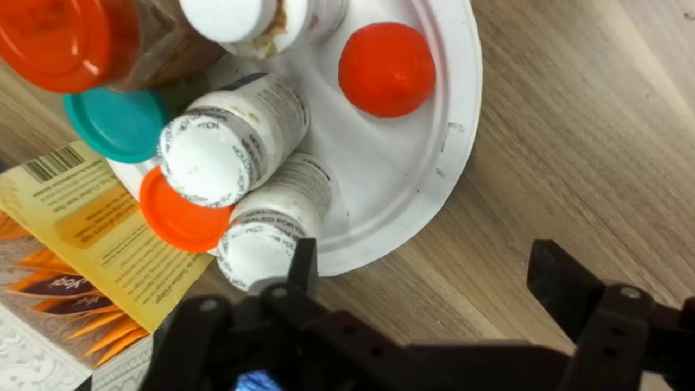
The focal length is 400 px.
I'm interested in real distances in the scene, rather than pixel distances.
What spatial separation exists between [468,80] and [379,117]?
1.77 inches

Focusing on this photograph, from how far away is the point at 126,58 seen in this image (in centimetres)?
12.9

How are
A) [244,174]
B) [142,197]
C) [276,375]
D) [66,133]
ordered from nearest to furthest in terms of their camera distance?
[276,375]
[244,174]
[142,197]
[66,133]

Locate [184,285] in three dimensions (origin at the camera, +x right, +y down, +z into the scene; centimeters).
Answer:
(-10.1, 5.3, 24.3)

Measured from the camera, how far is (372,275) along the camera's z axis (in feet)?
0.895

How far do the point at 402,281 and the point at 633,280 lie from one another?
0.458ft

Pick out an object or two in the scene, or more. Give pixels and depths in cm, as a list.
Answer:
- white plate [434, 201]: 21.9 cm
- teal-lidded tub [117, 126]: 18.6 cm

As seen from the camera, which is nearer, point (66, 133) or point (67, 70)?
point (67, 70)

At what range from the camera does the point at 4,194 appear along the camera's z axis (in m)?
0.192

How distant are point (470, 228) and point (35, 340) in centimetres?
26.4

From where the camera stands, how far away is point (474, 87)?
188 millimetres

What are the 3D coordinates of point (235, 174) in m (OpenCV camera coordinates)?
(-0.045, -0.009, 0.157)

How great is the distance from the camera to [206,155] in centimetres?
15.6

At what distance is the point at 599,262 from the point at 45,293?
0.322 m

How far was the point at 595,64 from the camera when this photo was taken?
0.193m

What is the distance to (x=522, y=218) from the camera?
0.236 m

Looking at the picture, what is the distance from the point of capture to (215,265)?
0.965ft

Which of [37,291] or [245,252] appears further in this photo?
[37,291]
